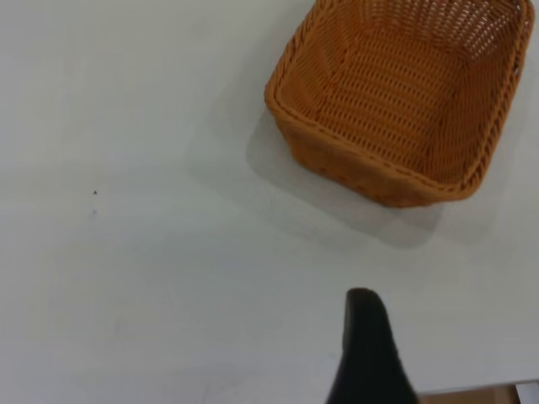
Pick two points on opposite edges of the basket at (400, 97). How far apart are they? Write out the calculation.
True size ≈ 22.1 cm
Opposite edges: (266, 103), (510, 103)
Apparent size = 510 − 266 = 244 px
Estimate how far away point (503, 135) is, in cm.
56.8
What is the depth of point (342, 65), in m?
0.57
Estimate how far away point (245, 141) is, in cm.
53.0
